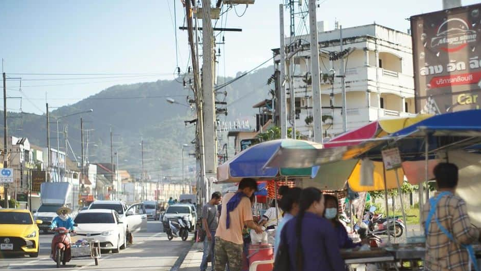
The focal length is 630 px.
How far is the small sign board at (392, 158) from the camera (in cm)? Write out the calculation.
Edges: (389, 148), (394, 169)
Physical span ~ 26.7 cm
Span in pixels = sqrt((394 - 389)**2 + (169 - 148)**2) = 22 px
Distance = focal length * physical span / span in pixels = 630 * 26.7 / 22 = 764.6 cm
